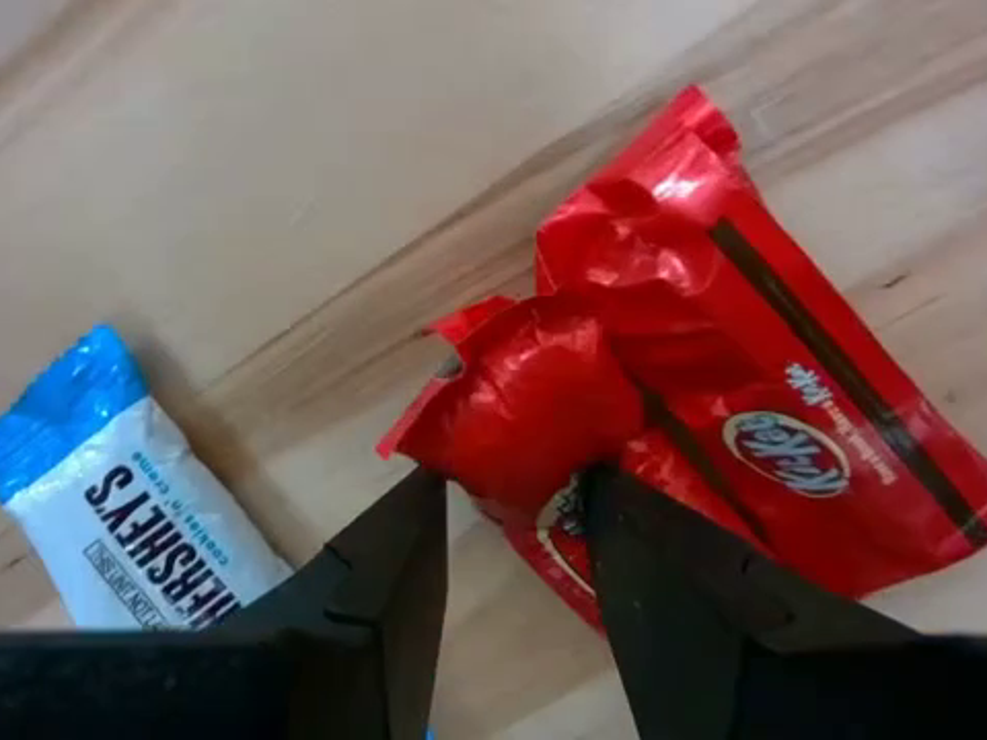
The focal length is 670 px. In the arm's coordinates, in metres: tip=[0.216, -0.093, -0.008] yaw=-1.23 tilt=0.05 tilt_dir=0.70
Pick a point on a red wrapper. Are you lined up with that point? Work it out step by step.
Red wrapper: at (700, 391)
Spot straight below the gripper: (521, 493)
Gap right in the picture ≈ 0.023 m
Gap up in the picture ≈ 0.020 m
Picture right, in the arm's axes = (cos(yaw), sin(yaw)) = (cos(-1.23), sin(-1.23)) = (0.334, -0.942)
Picture up, in the arm's axes = (-sin(yaw), cos(yaw)) = (0.942, 0.334)
Move = gap right · picture right + gap up · picture up = 0.023 · (0.334, -0.942) + 0.020 · (0.942, 0.334) = (0.027, -0.015) m
Goal = tip + move = (0.216, -0.093) + (0.027, -0.015) = (0.243, -0.108) m
Length of the move = √(0.027² + (-0.015)²) = 0.031 m
Lined up (within 0.02 m)? 0.031 ≥ 0.02, so no
